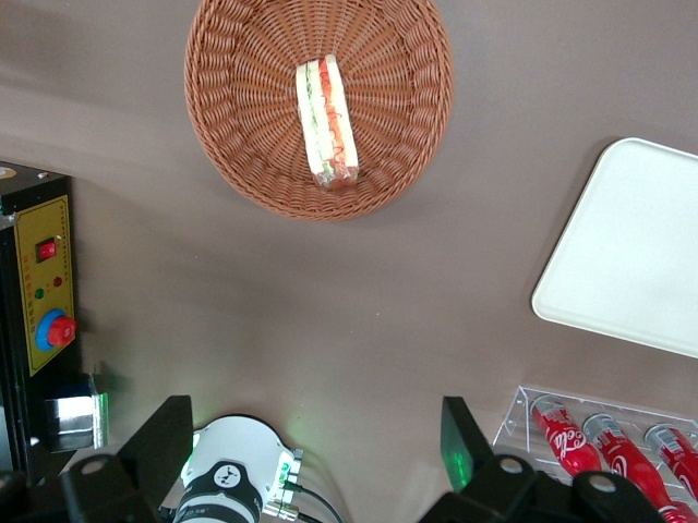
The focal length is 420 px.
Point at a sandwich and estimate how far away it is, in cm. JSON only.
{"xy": [325, 121], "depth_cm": 43.9}
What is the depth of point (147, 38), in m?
0.49
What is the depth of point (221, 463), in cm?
62.5
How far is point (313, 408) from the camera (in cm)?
70.3
